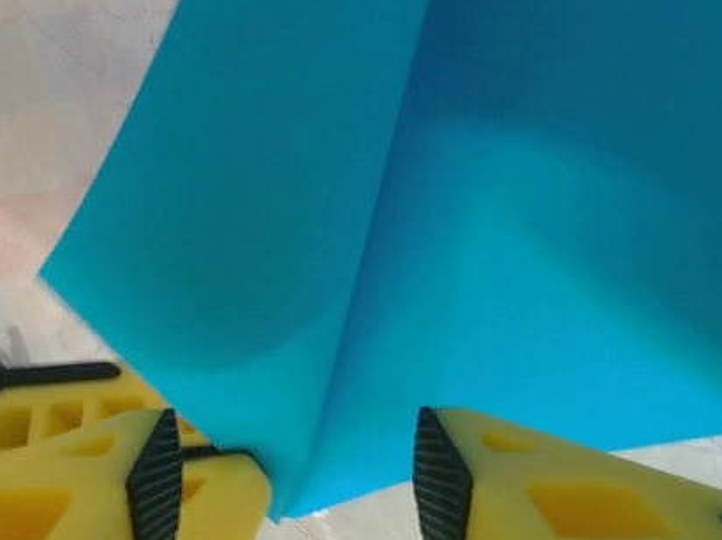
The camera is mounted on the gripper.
The lateral and vertical move bringing the gripper in line with the thin teal-blue paper sheet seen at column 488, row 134 is 3 centimeters to the right and 3 centimeters up.
The forward distance from the fingertips along the gripper's axis to the thin teal-blue paper sheet is 3 centimeters.
